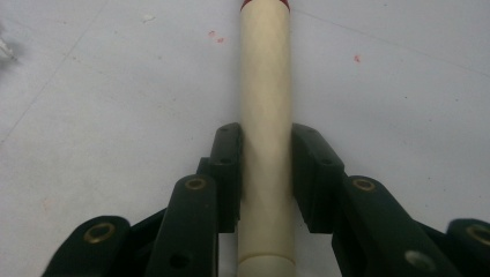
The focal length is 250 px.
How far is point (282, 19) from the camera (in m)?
0.103
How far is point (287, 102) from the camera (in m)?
0.095
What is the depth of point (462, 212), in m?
0.110
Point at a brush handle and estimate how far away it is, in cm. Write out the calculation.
Position in the image: (265, 98)
Opposite edges: (244, 138), (290, 138)
Span in the image = 290 - 244 = 46 px
True span ≈ 1.7 cm
Depth = focal length · true span / span in the image = 250 · 1.7 / 46 = 9.2 cm
